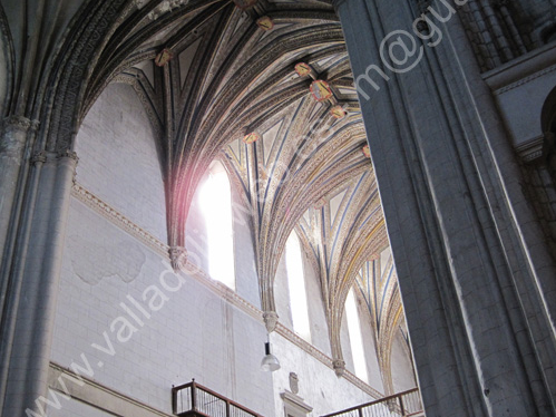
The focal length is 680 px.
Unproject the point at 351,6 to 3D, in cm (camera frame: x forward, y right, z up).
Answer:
(883, 96, 264)

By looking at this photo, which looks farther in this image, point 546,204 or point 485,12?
point 485,12

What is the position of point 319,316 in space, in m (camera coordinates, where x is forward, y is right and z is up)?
(20.35, 1.24, -3.23)

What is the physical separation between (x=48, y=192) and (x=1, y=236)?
1.06 meters

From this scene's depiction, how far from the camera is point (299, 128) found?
18.3m

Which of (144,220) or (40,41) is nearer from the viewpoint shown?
(40,41)

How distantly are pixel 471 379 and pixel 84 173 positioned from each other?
9.15 metres

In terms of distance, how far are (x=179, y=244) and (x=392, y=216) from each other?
8377 millimetres

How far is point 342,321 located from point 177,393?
10.2m

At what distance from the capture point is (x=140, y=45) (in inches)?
532

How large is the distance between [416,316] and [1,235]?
5979 mm

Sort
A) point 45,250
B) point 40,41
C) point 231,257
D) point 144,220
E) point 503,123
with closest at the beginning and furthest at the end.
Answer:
point 503,123
point 45,250
point 40,41
point 144,220
point 231,257

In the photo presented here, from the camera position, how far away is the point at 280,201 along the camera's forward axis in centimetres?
1870

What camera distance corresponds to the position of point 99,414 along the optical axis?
10.7 m

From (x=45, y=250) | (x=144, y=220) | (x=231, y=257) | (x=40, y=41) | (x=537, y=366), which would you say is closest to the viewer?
(x=537, y=366)

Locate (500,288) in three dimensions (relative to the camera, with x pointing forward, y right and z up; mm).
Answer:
(5577, 1820, -651)

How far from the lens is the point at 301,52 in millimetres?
16137

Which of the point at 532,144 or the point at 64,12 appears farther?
the point at 64,12

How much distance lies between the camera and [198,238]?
52.1ft

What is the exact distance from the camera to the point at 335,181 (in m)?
20.2

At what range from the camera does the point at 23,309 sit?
8.84 meters

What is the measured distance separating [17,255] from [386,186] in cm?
529

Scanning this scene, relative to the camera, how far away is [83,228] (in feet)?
39.7
